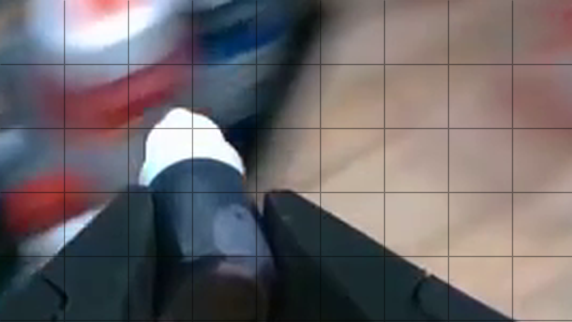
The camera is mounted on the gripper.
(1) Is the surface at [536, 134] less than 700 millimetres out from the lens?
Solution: yep
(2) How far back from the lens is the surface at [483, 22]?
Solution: 309 millimetres
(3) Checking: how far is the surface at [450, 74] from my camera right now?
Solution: 292 millimetres
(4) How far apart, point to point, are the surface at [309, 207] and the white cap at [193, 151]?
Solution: 23 millimetres
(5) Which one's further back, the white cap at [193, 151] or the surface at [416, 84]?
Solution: the surface at [416, 84]
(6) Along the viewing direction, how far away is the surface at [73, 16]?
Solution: 157 millimetres
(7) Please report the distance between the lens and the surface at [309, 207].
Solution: 101 millimetres
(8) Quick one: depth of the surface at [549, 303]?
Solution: 249 millimetres
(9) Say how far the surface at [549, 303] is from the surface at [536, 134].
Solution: 67 millimetres
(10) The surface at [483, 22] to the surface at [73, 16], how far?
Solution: 202 millimetres
